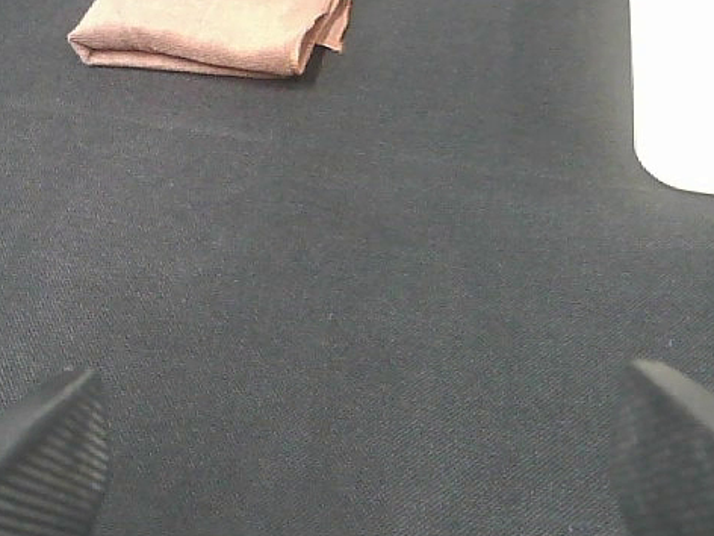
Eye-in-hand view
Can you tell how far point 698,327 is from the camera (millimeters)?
367 mm from the camera.
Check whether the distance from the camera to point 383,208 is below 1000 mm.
Yes.
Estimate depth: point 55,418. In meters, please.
That's 0.10 m.
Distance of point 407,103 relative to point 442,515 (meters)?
Straight line: 0.24 m.
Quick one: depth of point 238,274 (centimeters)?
Maybe 39 cm.
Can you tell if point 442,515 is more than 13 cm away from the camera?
Yes.
